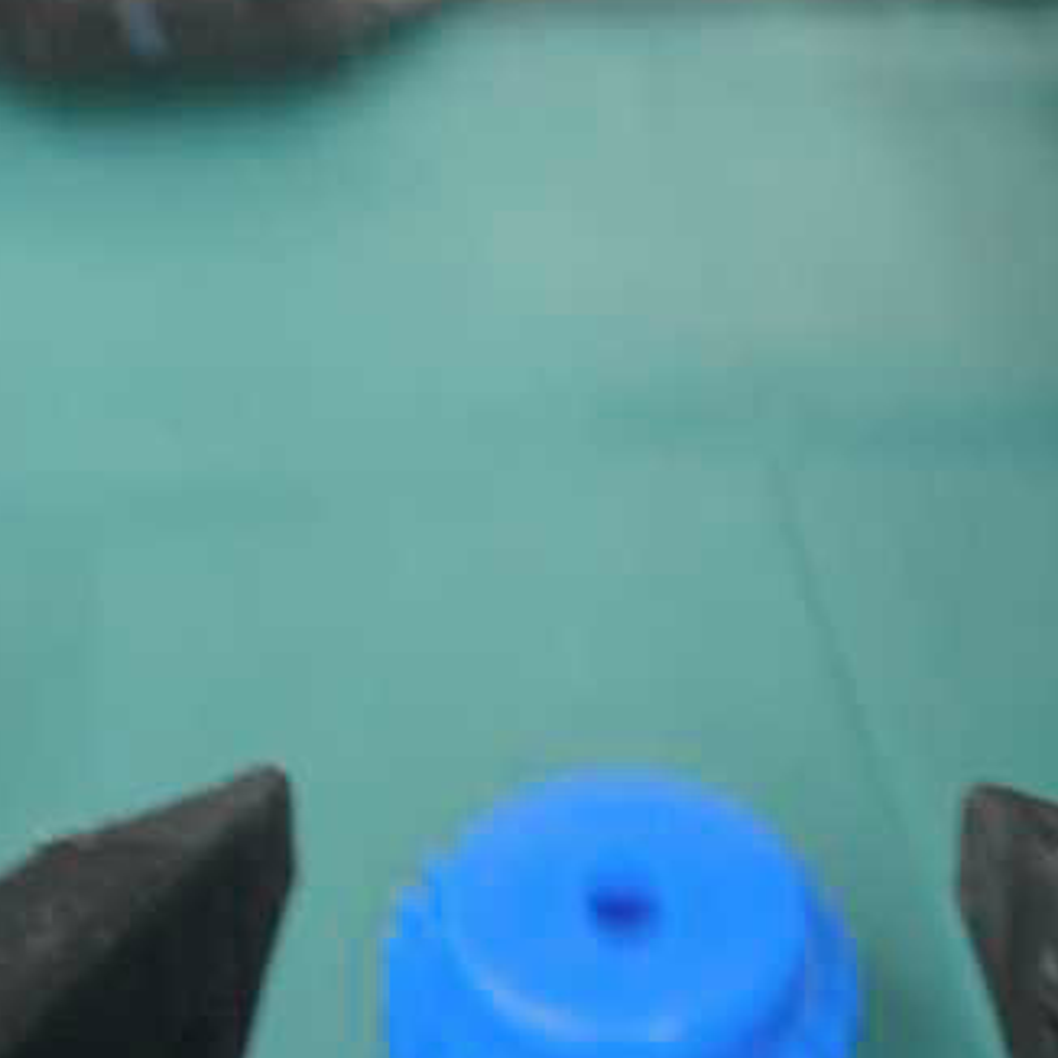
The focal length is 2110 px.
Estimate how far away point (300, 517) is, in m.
0.48
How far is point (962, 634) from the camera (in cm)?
46.0
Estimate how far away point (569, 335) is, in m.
0.54
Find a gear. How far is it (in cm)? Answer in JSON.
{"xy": [621, 1007], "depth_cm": 32.6}
